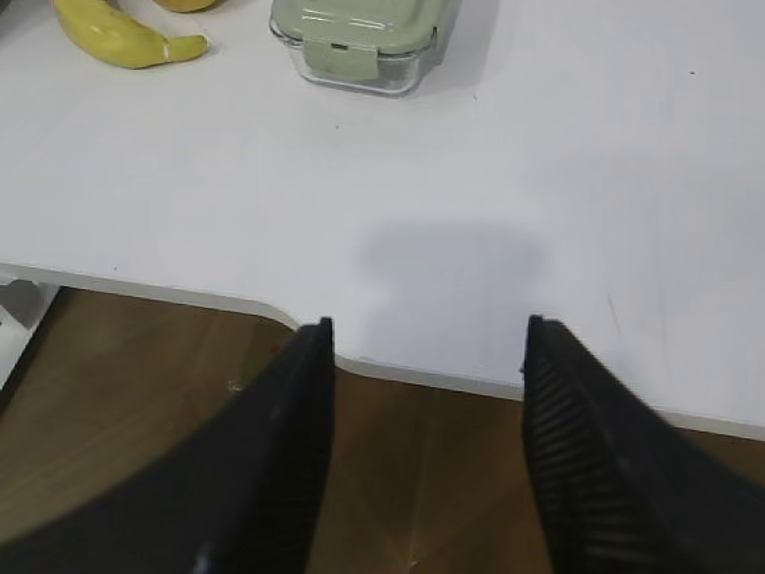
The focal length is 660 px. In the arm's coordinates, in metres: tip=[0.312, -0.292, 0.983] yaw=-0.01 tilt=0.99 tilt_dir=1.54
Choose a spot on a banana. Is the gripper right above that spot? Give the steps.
Banana: pixel (101, 10)
Where the gripper would land: (409, 528)
Error right in the image ~ -0.195 m
Error up in the image ~ 0.303 m
Image right, in the arm's axes = (cos(yaw), sin(yaw)) = (cos(-0.01), sin(-0.01)) = (1.000, -0.010)
Image up, in the arm's axes = (-sin(yaw), cos(yaw)) = (0.010, 1.000)
Move = error right * image right + error up * image up = -0.195 * (1.000, -0.010) + 0.303 * (0.010, 1.000) = (-0.192, 0.305) m
Goal = tip + move = (0.312, -0.292) + (-0.192, 0.305) = (0.120, 0.013) m
Distance to move = sqrt((-0.192)**2 + 0.305**2) = 0.360 m
Lined up (within 0.02 m)? 0.360 >= 0.02, so no
